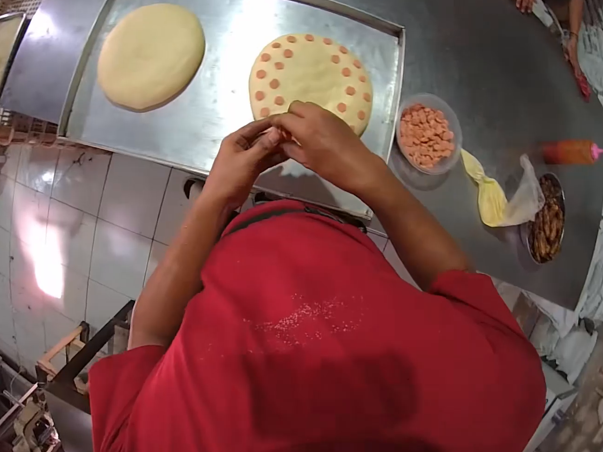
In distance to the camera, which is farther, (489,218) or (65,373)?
(65,373)

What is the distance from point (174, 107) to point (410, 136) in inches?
19.23

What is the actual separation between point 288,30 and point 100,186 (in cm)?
133.3

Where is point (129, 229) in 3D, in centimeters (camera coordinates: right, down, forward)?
(-91.0, 3.0, 132.7)

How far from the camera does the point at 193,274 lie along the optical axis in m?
0.362

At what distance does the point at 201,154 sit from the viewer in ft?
1.707

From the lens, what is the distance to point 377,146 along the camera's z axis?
0.555 metres

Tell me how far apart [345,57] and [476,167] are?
396 mm

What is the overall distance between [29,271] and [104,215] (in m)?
0.829

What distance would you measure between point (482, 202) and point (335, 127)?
1.599ft

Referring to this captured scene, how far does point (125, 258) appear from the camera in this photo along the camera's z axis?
1.349m

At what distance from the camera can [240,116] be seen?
0.515 m

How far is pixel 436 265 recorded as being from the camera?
371 mm

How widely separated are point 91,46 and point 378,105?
0.671m

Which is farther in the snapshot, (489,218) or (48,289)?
(48,289)

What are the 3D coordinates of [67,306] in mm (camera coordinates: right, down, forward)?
(-1536, 585, 1377)

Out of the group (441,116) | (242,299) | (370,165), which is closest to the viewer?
(242,299)

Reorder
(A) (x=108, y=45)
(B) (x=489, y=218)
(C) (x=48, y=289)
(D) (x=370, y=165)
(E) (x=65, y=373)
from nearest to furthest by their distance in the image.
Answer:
(D) (x=370, y=165), (A) (x=108, y=45), (B) (x=489, y=218), (E) (x=65, y=373), (C) (x=48, y=289)

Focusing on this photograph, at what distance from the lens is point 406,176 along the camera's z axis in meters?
0.579

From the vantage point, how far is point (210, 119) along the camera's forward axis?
0.509 m

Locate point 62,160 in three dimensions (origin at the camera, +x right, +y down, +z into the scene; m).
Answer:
(-1.391, -0.380, 1.211)

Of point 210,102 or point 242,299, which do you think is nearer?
point 242,299

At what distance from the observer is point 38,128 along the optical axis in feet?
2.043
